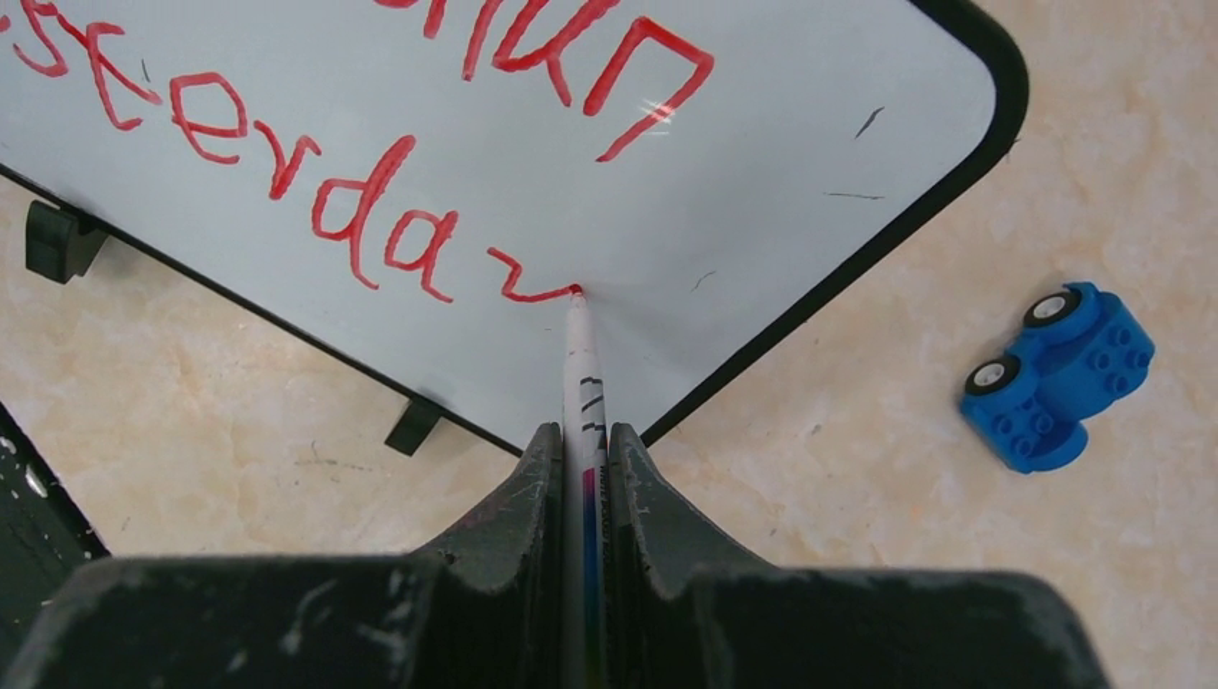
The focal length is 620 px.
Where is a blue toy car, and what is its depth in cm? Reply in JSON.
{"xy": [1072, 365], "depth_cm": 29.7}
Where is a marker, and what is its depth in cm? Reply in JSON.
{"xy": [585, 437], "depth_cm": 12.7}
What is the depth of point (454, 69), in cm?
14.6
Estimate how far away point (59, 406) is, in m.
0.250
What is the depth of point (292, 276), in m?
0.218
